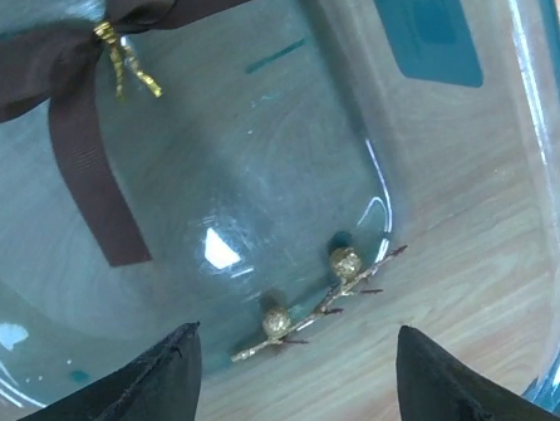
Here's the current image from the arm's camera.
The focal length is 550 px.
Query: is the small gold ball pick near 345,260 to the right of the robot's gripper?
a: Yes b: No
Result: a
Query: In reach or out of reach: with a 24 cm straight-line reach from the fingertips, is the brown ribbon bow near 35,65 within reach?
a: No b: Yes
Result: b
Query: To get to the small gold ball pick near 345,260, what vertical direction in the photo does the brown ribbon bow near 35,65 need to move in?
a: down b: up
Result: a
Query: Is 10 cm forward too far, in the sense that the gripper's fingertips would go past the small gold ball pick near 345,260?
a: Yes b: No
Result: a
